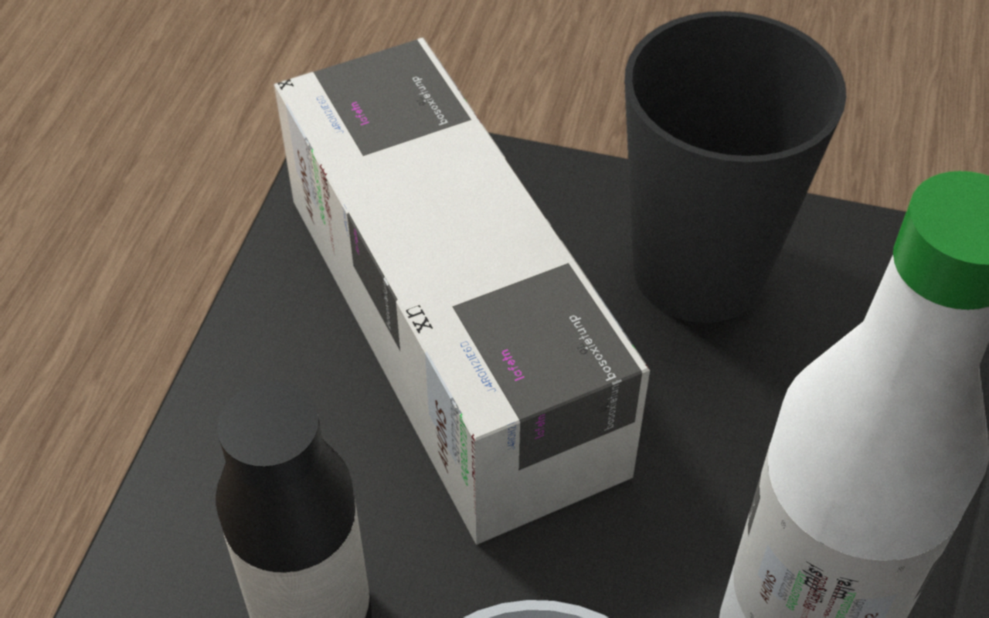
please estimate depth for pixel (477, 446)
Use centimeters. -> The distance from the camera to pixel (477, 446) is 47.1 centimeters.
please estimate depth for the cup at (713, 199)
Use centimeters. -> The distance from the camera to the cup at (713, 199) is 51.9 centimeters.
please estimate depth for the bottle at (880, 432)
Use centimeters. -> The distance from the camera to the bottle at (880, 432) is 36.4 centimeters.
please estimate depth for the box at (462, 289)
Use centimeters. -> The distance from the camera to the box at (462, 289) is 50.8 centimeters.
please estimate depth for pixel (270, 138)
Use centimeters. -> The distance from the camera to pixel (270, 138) is 161.6 centimeters.
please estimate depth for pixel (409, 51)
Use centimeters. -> The distance from the camera to pixel (409, 51) is 59.1 centimeters.
